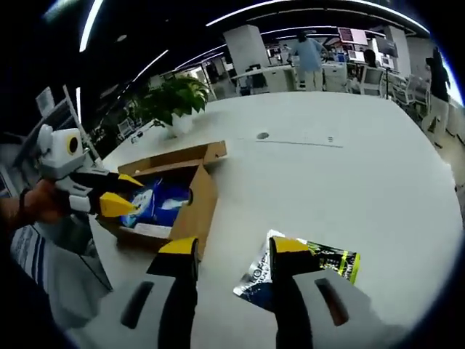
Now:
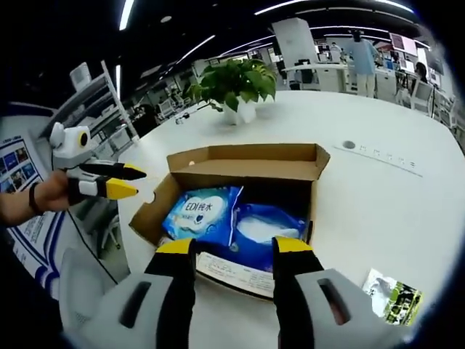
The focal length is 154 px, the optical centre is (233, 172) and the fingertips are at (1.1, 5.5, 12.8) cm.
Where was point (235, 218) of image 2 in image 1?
[156, 199]
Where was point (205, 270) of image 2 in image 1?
[136, 231]
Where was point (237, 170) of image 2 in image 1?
[162, 169]
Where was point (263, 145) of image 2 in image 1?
[186, 149]
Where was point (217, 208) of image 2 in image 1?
[149, 196]
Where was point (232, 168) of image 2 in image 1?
[161, 169]
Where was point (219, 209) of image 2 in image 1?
[150, 196]
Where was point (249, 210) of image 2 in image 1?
[166, 193]
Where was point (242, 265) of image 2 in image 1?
[156, 225]
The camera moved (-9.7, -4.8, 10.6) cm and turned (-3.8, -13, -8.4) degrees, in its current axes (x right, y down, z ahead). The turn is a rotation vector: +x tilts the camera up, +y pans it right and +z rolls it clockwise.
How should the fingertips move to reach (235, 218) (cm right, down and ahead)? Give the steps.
In image 1: (156, 199)
Lens distortion: too large to triangulate
Depth ≈ 21.3 cm
Right of the camera ≈ 0.4 cm
Down from the camera ≈ 6.6 cm
From the fingertips = (right, down, depth) − fingertips = (0.4, 6.6, 21.3) − (1.1, 5.5, 12.8) = (-0.7, 1.1, 8.5) cm
Would closing now pinch that exact spot? no
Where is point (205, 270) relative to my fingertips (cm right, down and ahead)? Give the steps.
In image 1: (136, 231)
Lens distortion: large, but it mostly cancels out here
With the camera's turn undone = (136, 231) rotated by (3.8, 13, 8.4) degrees = (175, 203)
Parallax in y = 203 − 270 = -67 px
Pixels from centre = 203 − 172 = 31 px
Depth = (focal length × move down − pixels from centre × move ahead) ÷ parallax = (154 × (-4.8) − 31 × 10.6) ÷ (-67) = (-739.2 − 328.6) ÷ (-67) = -1067.8 ÷ (-67) = 15.9 cm
Right of the camera ≈ -3.3 cm
Down from the camera ≈ 12.0 cm
From the fingertips = (right, down, depth) − fingertips = (-3.3, 12.0, 15.9) − (1.1, 5.5, 12.8) = (-4.4, 6.5, 3.1) cm
Would closing now pinch that exact spot? no
